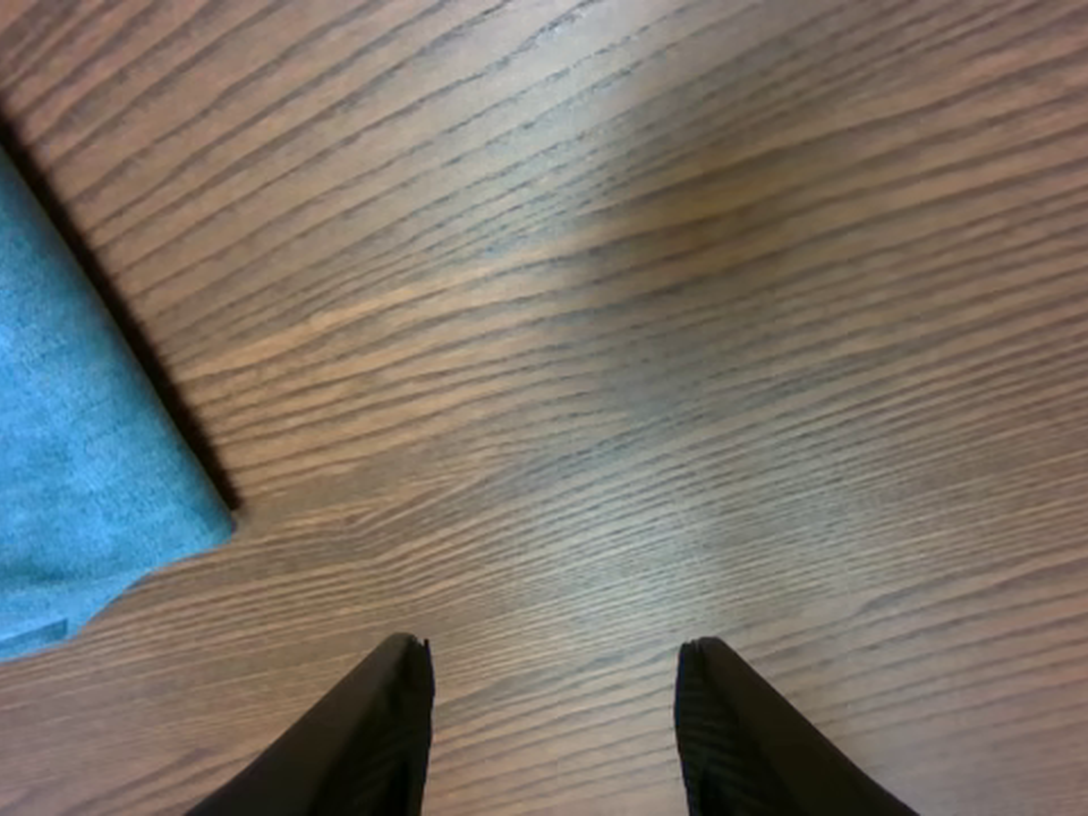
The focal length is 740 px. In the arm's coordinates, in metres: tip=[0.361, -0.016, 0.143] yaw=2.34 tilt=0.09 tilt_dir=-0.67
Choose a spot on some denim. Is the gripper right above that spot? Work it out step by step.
Denim: pixel (21, 483)
Where the gripper would land: (596, 312)
Error right in the picture ≈ -0.210 m
Error up in the picture ≈ -0.069 m
Picture right, in the arm's axes = (cos(yaw), sin(yaw)) = (cos(2.34), sin(2.34)) = (-0.696, 0.718)
Picture up, in the arm's axes = (-sin(yaw), cos(yaw)) = (-0.718, -0.696)
Move = error right × picture right + error up × picture up = -0.210 × (-0.696, 0.718) + (-0.069) × (-0.718, -0.696) = (0.196, -0.103) m
New position = tip + move = (0.361, -0.016) + (0.196, -0.103) = (0.557, -0.119) m
Length of the move = √(0.196² + (-0.103)²) = 0.221 m
Lined up (within 0.02 m)? 0.221 ≥ 0.02, so no
